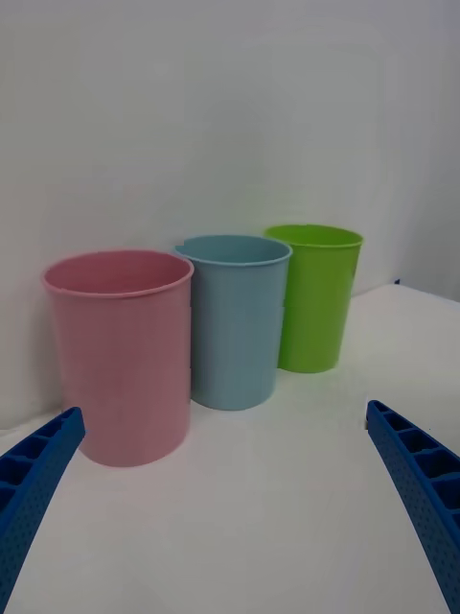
Query: which way does the light blue bin near [237, 295] need to move to get to the pink bin near [124, 340]? left or right?
Options: right | left
Result: left
Query: Compared with the lime green cup, which side is the pink bin near [124, 340] on in the image, left or right?
Options: left | right
Result: left
Query: Is a finger opening of 80 millimeters wide enough for the pink bin near [124, 340]?
Options: No | Yes
Result: No
Query: Depth relative to the camera, the lime green cup vs the pink bin near [124, 340]: closer or farther?
Options: farther | closer
Result: farther
